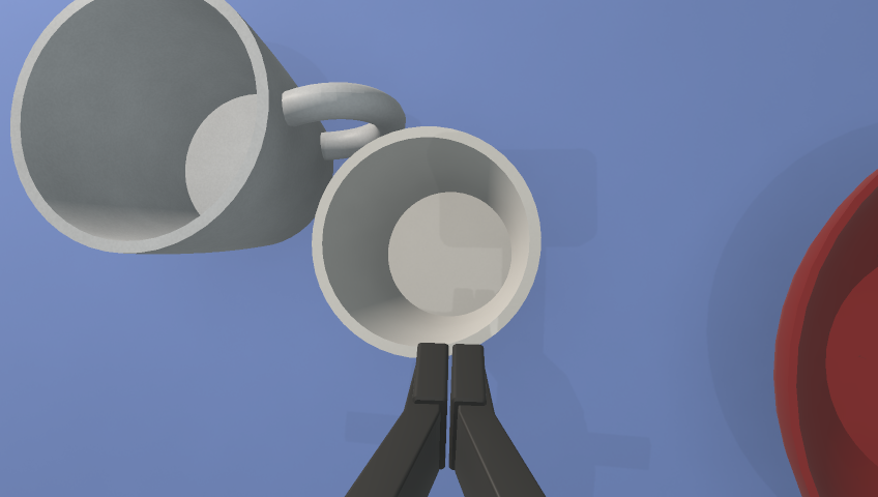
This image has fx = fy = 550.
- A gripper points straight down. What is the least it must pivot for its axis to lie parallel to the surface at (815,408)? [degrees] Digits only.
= 44
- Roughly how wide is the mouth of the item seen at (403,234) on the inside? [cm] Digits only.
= 6
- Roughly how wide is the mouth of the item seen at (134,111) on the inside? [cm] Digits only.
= 7
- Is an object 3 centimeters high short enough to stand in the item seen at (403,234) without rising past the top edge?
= Yes
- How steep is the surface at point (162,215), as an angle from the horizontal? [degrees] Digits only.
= 83
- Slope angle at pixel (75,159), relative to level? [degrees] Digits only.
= 86
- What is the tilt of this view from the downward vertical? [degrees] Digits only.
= 10
